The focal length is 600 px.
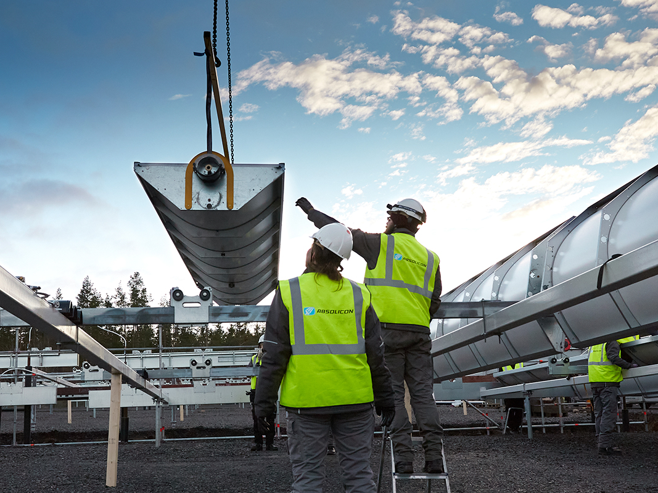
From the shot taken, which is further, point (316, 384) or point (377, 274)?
point (377, 274)

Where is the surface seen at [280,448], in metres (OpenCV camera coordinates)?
(-0.81, 3.34, 9.94)

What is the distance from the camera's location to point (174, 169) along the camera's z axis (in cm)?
462

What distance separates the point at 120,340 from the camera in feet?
189

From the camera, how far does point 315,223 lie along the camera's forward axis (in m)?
4.41

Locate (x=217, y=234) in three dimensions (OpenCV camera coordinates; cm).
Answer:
(-97, -10, 523)

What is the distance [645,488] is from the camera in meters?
5.72

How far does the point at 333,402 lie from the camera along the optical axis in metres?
2.98

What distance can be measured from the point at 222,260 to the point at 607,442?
5.66 m

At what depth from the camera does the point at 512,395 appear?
10989 millimetres

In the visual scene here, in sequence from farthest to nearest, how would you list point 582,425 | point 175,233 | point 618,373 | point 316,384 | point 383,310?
1. point 582,425
2. point 618,373
3. point 175,233
4. point 383,310
5. point 316,384

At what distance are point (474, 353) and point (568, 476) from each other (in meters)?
1.71

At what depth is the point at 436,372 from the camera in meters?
8.94

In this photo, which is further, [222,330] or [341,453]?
[222,330]

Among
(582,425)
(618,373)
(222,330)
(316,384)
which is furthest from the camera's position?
(222,330)

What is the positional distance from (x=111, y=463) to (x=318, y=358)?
3696 mm

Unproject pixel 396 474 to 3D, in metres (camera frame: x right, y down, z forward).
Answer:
(0.45, 1.51, 4.00)

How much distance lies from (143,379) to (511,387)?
641 centimetres

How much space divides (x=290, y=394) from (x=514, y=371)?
765cm

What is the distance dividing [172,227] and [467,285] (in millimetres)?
4515

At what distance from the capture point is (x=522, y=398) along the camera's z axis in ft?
41.0

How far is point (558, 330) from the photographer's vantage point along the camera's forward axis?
522 centimetres

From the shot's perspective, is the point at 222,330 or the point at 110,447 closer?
the point at 110,447
